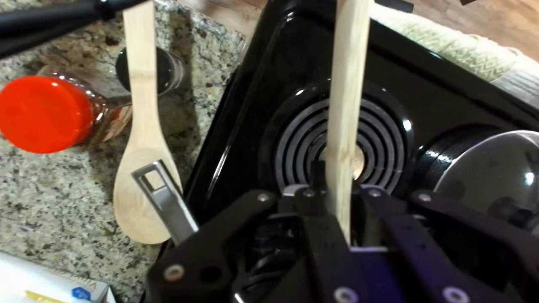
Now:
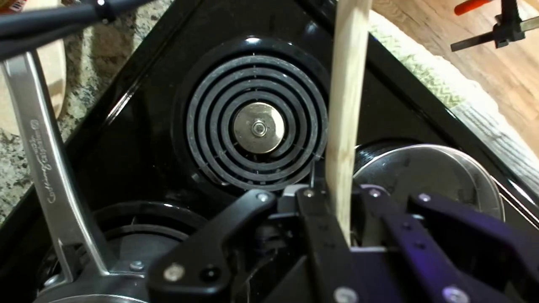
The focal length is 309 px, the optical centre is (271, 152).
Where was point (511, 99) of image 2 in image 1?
[514, 19]
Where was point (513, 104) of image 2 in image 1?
[516, 24]
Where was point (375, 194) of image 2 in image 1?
on the gripper
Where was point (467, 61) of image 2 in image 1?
out of view
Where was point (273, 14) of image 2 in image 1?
[328, 56]
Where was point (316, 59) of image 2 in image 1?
[377, 85]
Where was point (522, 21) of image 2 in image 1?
out of view
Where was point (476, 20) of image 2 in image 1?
out of view
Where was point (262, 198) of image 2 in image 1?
on the gripper
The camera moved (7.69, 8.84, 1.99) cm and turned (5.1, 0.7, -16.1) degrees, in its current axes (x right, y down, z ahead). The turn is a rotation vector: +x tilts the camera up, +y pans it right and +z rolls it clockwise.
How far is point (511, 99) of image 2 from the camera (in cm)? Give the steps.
In image 1: (514, 19)
Lens distortion: small
With the camera's turn undone = (514, 19) rotated by (-5.1, -0.7, 16.1) degrees = (525, 120)
Parallax in y = 120 − 99 = 21 px
Pixels from centre = 120 − 152 = -32 px
Depth = (focal length × move down − pixels from centre × move ahead) / parallax = (309 × 8.84 − (-32) × 1.99) / 21 = (2731.56 − (-63.68)) / 21 = 2795.24 / 21 = 133.1 cm
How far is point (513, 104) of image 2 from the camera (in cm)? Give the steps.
In image 1: (516, 24)
Lens distortion: small
With the camera's turn undone = (516, 24) rotated by (-5.1, -0.7, 16.1) degrees = (526, 125)
Parallax in y = 125 − 104 = 21 px
Pixels from centre = 125 − 152 = -27 px
Depth = (focal length × move down − pixels from centre × move ahead) / parallax = (309 × 8.84 − (-27) × 1.99) / 21 = (2731.56 − (-53.73)) / 21 = 2785.29 / 21 = 132.6 cm
